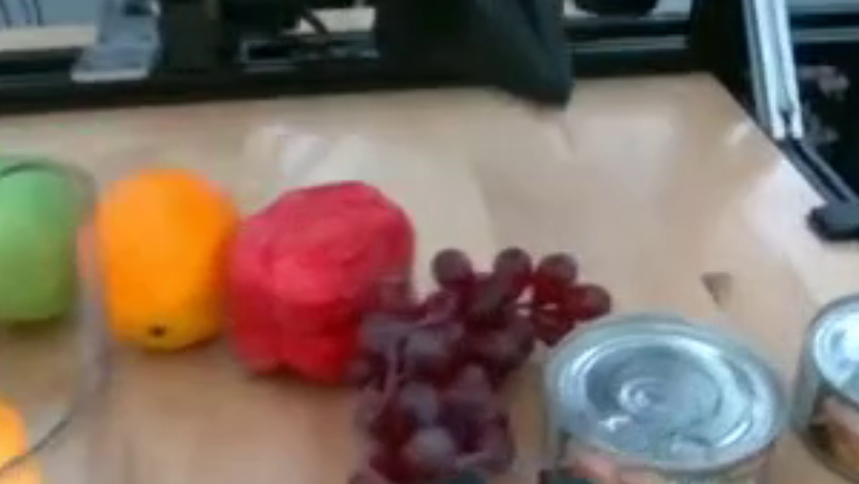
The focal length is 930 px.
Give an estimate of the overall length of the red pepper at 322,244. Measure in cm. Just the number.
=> 9.1
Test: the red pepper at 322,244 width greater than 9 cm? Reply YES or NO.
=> NO
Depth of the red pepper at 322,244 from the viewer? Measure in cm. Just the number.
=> 36.9
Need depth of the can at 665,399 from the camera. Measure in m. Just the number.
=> 0.334
